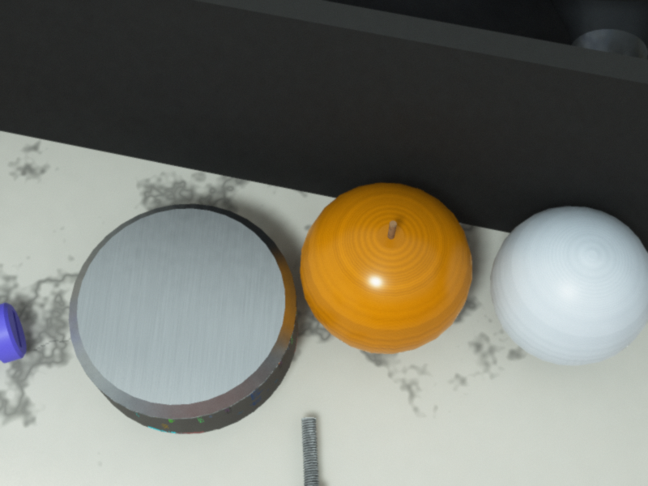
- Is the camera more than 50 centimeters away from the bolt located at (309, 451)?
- no
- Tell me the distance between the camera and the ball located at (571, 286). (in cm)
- 31.8 centimeters
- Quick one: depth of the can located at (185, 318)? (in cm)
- 33.7 centimeters
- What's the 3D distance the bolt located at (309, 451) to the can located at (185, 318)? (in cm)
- 6.9 centimeters
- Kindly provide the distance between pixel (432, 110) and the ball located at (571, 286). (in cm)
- 7.8 centimeters
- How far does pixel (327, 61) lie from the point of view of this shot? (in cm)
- 30.3 centimeters
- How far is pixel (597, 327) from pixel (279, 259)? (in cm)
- 11.8 centimeters
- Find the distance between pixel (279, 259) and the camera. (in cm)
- 34.8 centimeters
